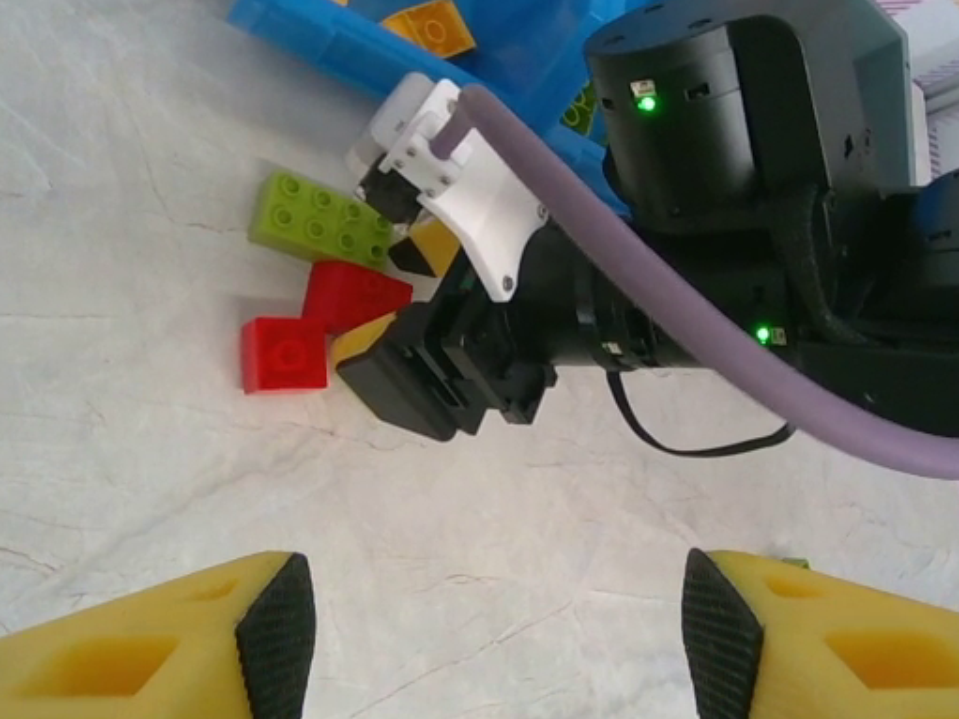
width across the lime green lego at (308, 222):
34 mm.
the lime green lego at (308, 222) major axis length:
66 mm.
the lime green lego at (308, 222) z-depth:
341 mm.
